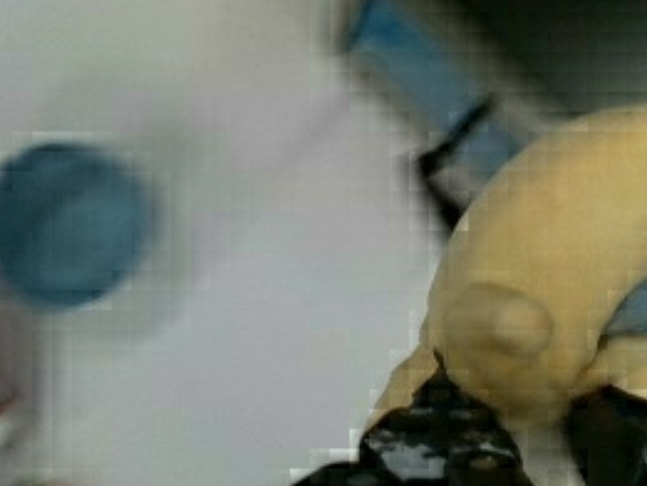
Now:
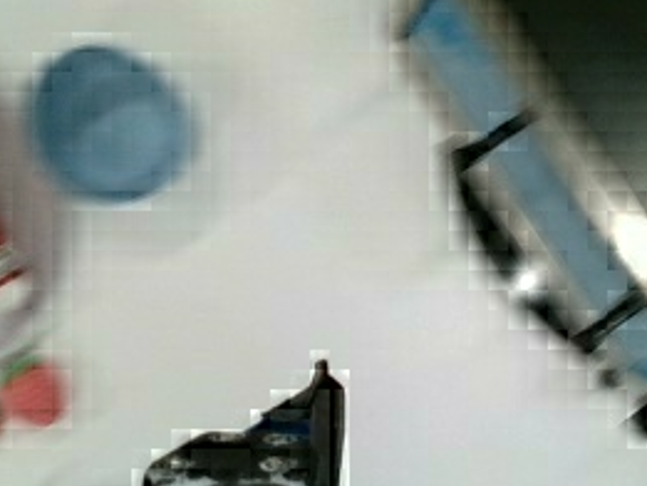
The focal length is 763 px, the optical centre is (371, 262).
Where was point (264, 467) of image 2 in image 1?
on the gripper
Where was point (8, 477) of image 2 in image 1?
out of view
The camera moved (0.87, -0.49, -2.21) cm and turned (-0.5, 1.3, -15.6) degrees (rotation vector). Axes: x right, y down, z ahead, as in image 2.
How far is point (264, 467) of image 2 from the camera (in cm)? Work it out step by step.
In image 1: it moves with the camera, so can't triangulate
Estimated depth ≈ 11.4 cm
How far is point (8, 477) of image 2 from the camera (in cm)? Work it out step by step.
In image 1: out of view, so can't triangulate
Estimated depth ≈ 56.0 cm
